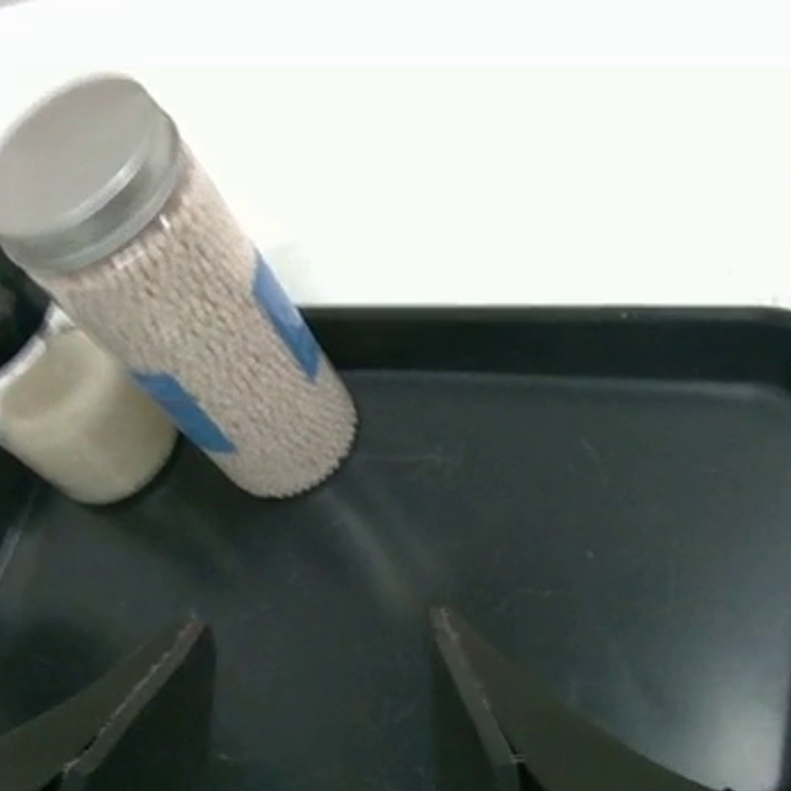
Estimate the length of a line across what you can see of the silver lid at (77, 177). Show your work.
Real size ≈ 5.5 cm
Edge pixels: (4, 244), (157, 105)
Size in pixels = √((157 - 4)² + (244 - 105)²) = 207 px
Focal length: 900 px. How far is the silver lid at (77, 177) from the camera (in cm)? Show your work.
Depth = focal length × real size / size in pixels = 900 × 5.5 / 207 = 23.9 cm
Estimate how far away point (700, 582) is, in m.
0.277
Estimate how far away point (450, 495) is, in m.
0.323
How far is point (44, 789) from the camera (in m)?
0.078
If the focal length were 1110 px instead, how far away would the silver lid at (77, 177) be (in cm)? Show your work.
Depth = focal length × real size / size in pixels = 1110 × 5.5 / 207 = 29.5 cm
